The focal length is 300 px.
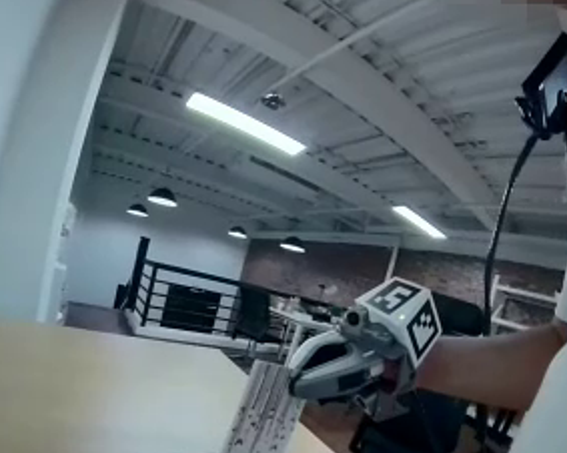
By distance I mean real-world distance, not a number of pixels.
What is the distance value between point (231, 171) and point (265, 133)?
1707 millimetres

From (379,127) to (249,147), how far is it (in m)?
1.537

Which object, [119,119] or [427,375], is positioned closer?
[427,375]

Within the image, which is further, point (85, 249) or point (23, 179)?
point (85, 249)

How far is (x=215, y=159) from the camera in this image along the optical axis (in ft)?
13.307

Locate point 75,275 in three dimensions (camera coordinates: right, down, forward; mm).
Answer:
(-2540, 525, 3110)

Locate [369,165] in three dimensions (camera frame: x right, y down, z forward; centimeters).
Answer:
(101.1, -71.8, 377.2)

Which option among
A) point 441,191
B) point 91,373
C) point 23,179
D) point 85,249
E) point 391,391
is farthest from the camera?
point 441,191

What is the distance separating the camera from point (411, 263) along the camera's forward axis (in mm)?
4585

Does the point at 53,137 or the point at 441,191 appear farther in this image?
the point at 441,191

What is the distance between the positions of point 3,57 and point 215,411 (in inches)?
46.33

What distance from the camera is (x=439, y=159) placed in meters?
2.959

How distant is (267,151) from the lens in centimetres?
369.1

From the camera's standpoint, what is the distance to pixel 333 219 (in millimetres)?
4819

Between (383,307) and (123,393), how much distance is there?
0.582 meters

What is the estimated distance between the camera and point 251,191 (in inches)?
171.88

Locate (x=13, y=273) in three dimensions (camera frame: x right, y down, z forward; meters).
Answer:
(-1.009, 0.133, 0.838)

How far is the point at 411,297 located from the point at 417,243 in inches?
179.44

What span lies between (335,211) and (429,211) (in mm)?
1321

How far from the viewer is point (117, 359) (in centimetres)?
72.7

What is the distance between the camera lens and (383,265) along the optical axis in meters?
4.437

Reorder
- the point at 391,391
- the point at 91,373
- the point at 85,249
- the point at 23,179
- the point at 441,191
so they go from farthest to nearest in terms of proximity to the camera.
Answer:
the point at 441,191
the point at 85,249
the point at 23,179
the point at 91,373
the point at 391,391

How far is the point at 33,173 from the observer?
916 mm
